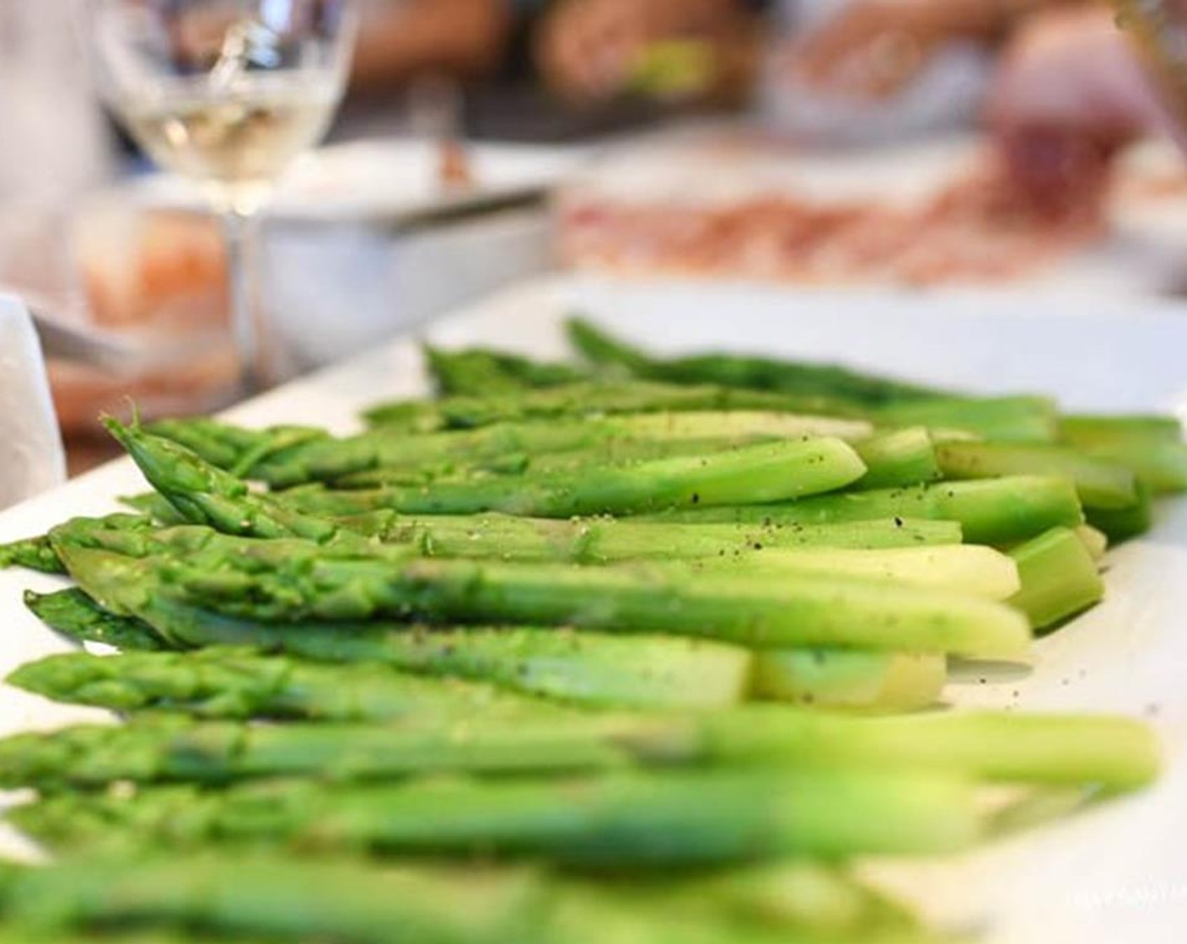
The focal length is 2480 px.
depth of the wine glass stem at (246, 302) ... 795 millimeters.
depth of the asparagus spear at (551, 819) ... 449 millimeters.
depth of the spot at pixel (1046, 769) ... 483 millimeters.
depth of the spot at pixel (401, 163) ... 1086 millimeters.
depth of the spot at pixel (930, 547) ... 560 millimeters.
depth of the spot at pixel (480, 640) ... 515 millimeters.
